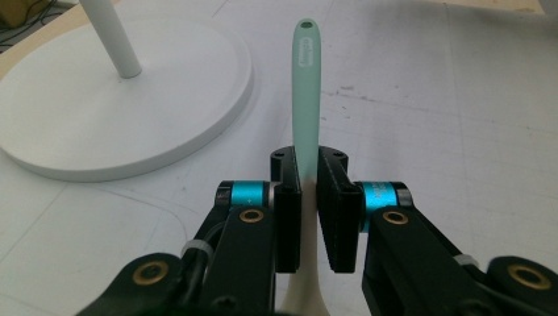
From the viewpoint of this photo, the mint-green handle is 0.129 m away.
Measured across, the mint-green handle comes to 0.010 m.
